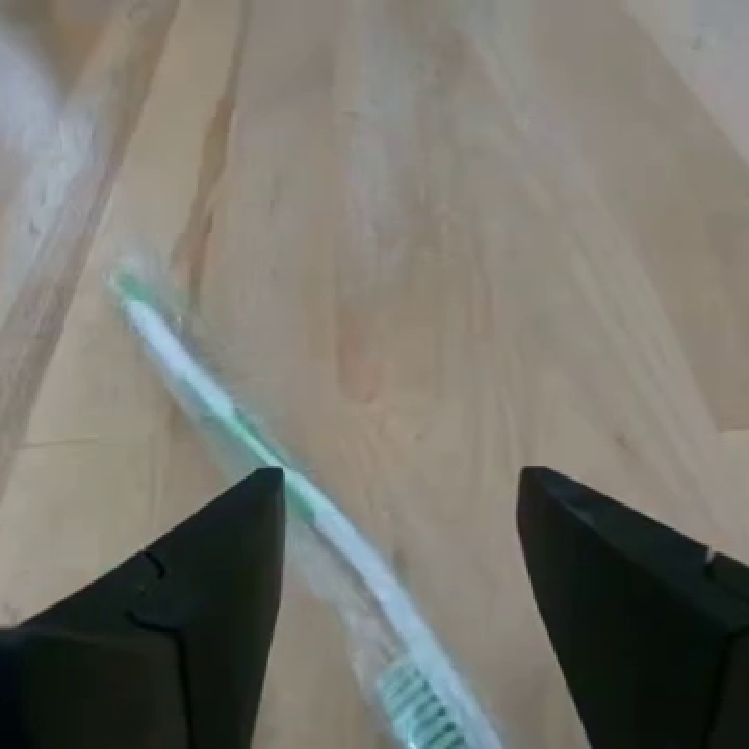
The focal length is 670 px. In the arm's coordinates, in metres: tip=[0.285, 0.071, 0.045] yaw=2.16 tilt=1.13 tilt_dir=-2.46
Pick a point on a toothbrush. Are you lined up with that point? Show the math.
Toothbrush: at (427, 704)
Where the gripper would land, going straight down: (430, 620)
Gap right in the image ≈ -0.002 m
Gap up in the image ≈ -0.018 m
Image right, in the arm's axes = (cos(yaw), sin(yaw)) = (cos(2.16), sin(2.16)) = (-0.556, 0.831)
Image up, in the arm's axes = (-sin(yaw), cos(yaw)) = (-0.831, -0.556)
Move = gap right × image right + gap up × image up = -0.002 × (-0.556, 0.831) + (-0.018) × (-0.831, -0.556) = (0.016, 0.008) m
Goal = tip + move = (0.285, 0.071) + (0.016, 0.008) = (0.301, 0.079) m
Length of the move = √(0.016² + 0.008²) = 0.018 m
Lined up (within 0.02 m)? 0.018 < 0.02, so yes
